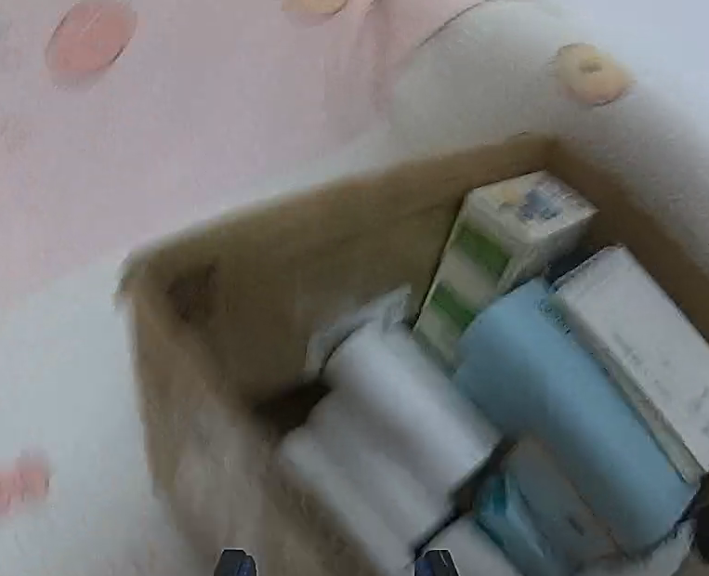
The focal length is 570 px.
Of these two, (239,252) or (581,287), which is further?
(581,287)

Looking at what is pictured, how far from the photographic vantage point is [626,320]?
30.1 cm

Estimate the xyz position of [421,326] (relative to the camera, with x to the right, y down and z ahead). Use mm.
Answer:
(44, 25, 376)

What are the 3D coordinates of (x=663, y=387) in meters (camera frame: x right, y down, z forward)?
(0.172, 0.047, 0.280)

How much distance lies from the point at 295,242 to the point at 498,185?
14.6cm

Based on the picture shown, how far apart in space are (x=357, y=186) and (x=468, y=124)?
0.234 meters

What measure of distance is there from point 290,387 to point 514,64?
289mm

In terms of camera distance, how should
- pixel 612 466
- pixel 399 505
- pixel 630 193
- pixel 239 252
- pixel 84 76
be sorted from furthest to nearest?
1. pixel 84 76
2. pixel 630 193
3. pixel 399 505
4. pixel 612 466
5. pixel 239 252

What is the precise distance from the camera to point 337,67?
523 millimetres

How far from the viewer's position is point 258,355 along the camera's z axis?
28.3cm

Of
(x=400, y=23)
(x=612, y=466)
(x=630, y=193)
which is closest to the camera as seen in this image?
(x=612, y=466)

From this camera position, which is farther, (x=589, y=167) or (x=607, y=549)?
(x=589, y=167)

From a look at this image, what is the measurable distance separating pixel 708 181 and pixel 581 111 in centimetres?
9.9

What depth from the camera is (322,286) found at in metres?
0.281

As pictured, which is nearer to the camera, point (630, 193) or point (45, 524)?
point (45, 524)

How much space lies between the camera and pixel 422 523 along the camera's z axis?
30.1cm

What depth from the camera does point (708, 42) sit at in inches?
15.09

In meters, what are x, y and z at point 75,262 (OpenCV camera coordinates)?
(-0.222, -0.030, 0.423)

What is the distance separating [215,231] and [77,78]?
0.289m

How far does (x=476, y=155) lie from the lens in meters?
0.304

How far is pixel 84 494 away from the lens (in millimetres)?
312

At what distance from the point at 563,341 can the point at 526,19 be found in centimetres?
26.3

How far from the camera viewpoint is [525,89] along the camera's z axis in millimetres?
396
